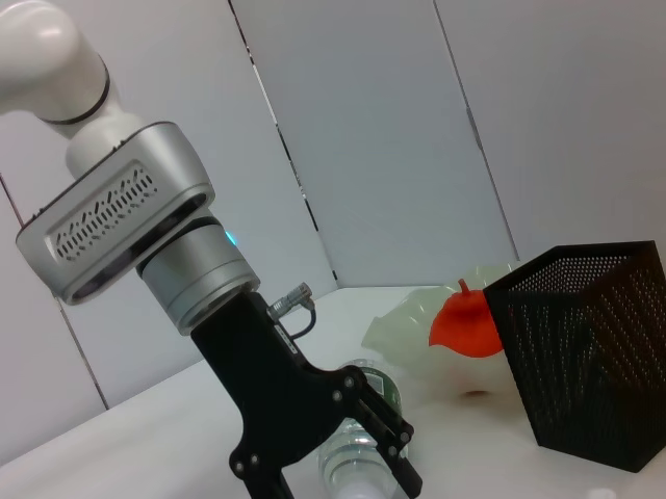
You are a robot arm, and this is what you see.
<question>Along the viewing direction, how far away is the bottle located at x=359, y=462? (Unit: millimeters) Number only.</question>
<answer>423</answer>
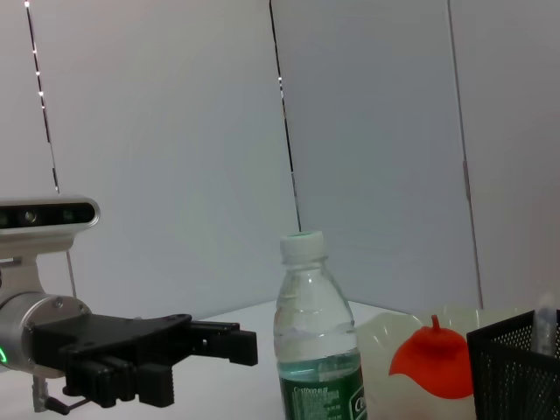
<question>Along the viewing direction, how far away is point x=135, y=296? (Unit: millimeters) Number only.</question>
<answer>862</answer>
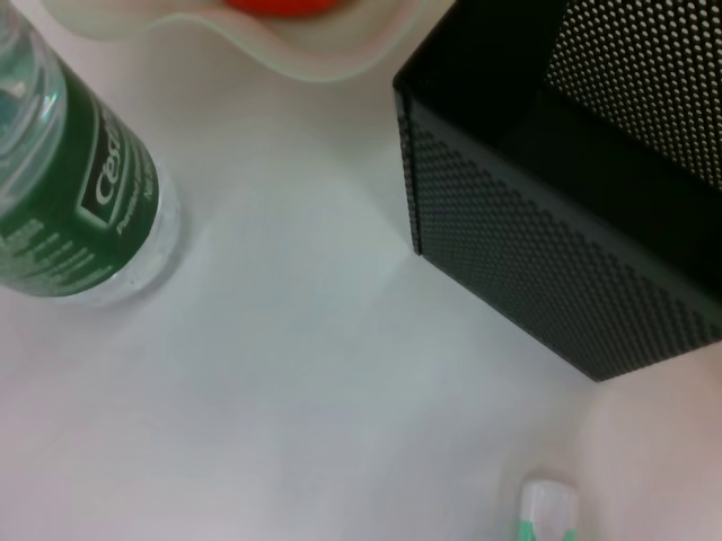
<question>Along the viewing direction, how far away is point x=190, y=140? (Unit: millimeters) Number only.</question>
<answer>245</answer>
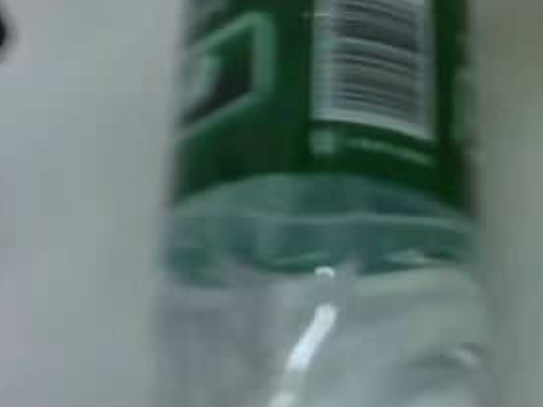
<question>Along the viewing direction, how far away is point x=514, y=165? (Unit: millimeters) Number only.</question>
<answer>257</answer>
